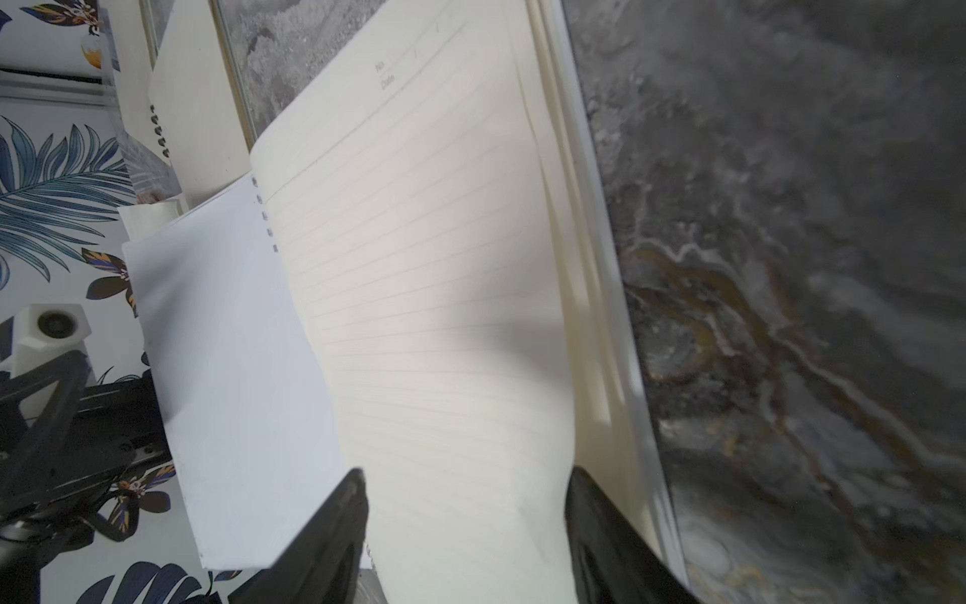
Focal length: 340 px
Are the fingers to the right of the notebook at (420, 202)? Yes.
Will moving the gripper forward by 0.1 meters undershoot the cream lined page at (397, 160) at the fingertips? No.
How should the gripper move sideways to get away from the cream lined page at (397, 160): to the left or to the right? Right.
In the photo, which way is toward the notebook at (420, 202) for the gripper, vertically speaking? Up.
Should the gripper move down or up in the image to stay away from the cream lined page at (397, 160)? Down.
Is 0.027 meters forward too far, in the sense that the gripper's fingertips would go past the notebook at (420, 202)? No.
